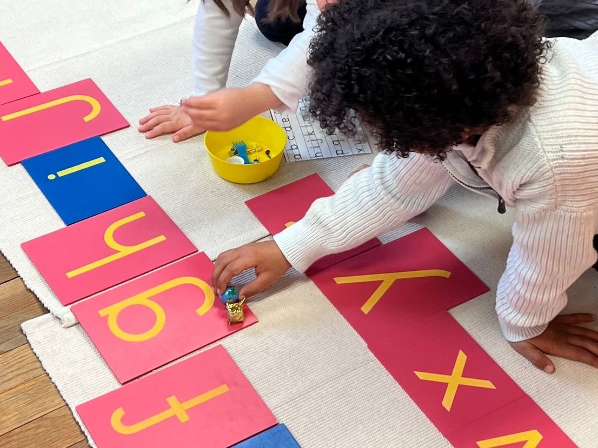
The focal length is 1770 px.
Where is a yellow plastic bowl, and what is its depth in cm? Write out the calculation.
Position in the image: (253, 139)
Edges: (210, 159), (285, 141)
Apparent size = √((285 − 210)² + (159 − 141)²) = 77 px
Actual size ≈ 9.5 cm
Depth = focal length × actual size ÷ apparent size = 1770 × 9.5 ÷ 77 = 218.4 cm
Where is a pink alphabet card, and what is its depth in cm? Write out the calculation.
Position in the image: (174, 418)
Edges: (97, 447), (253, 389)
Apparent size = √((253 − 97)² + (447 − 389)²) = 166 px
Actual size ≈ 17.6 cm
Depth = focal length × actual size ÷ apparent size = 1770 × 17.6 ÷ 166 = 187.7 cm
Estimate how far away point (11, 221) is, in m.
2.067
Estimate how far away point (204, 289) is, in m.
2.010
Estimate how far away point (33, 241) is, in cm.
204.4
